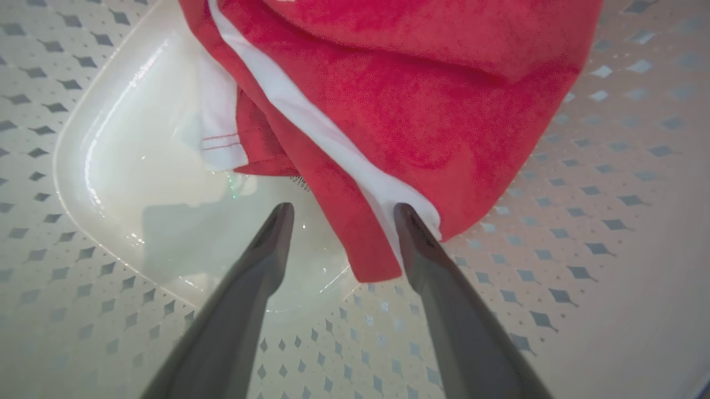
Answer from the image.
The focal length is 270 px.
What distance is the spot at x=354, y=349 from the camera at (cm)? -> About 13.7 centimeters.
What distance is the spot at x=94, y=323 from the camera at (cm)? -> About 11.3 centimeters.
What distance is the spot at x=150, y=291 from the camera at (cm)? -> About 14.5 centimeters.
What distance is the spot at x=104, y=242 from the camera at (cm)? -> About 14.0 centimeters.
